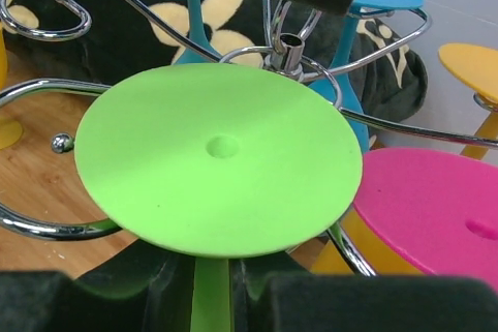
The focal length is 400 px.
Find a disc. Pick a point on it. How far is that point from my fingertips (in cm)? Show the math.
Where the fingertips would meet: pixel (213, 204), depth ≈ 14.9 cm
Disc: pixel (214, 159), depth ≈ 10.2 cm
Forward = object depth - fingertip depth = 10.2 - 14.9 = -4.7 cm
Right of the fingertips ≈ 0.2 cm
Down from the fingertips ≈ -1.7 cm
Straight-line distance = √(forward² + right² + down²) = √((-4.7)² + 0.2² + (-1.7)²) = 5.0 cm
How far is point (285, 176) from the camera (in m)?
0.098
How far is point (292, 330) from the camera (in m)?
0.031
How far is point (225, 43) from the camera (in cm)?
43.3
